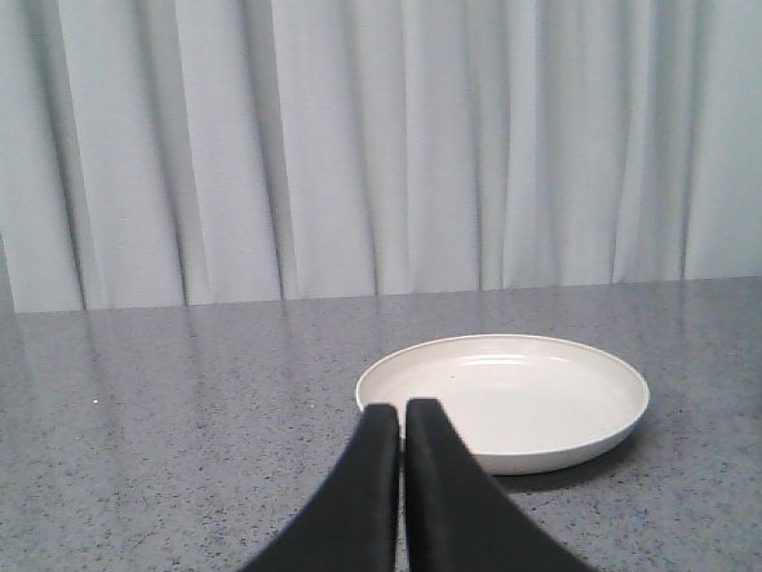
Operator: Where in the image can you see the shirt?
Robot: The camera can't see the shirt from here.
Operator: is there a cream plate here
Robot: yes
